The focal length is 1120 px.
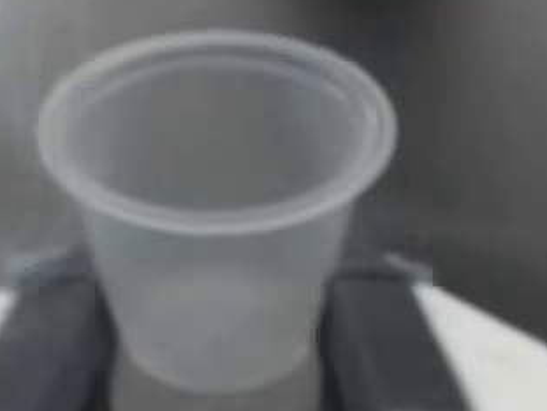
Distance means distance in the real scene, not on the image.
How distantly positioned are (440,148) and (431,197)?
0.022m

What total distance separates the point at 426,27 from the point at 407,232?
101 millimetres

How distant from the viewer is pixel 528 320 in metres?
0.277

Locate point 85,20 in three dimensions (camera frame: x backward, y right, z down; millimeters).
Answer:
(-412, -69, -68)

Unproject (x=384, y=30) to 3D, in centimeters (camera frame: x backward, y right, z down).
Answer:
(-38.1, 3.7, -5.8)

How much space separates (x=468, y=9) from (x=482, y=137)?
2.71 inches

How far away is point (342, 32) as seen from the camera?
0.383 m

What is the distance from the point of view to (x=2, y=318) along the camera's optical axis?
9.2 centimetres

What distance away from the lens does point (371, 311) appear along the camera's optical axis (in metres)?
0.093

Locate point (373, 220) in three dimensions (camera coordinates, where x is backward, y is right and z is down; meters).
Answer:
(-0.309, 0.027, 0.004)

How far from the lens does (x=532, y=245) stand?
0.297 m

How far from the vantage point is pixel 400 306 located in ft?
0.309

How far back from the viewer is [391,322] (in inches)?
3.57

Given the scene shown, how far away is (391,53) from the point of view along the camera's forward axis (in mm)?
371

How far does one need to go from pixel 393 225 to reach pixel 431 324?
8.63 inches

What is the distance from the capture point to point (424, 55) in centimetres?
36.8
